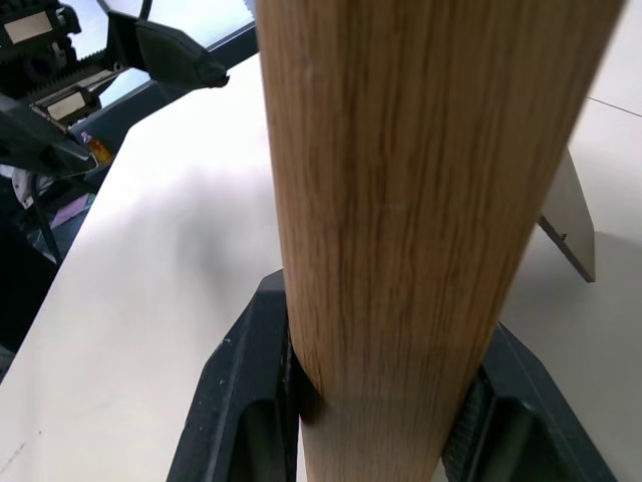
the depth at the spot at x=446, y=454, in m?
0.070 metres
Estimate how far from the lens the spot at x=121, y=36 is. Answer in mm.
180 millimetres
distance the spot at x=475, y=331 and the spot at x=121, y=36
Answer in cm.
19.9 centimetres
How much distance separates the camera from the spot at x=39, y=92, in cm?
17.6 centimetres
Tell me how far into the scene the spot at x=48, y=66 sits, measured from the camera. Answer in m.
0.179 metres
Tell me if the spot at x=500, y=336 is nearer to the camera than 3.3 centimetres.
no
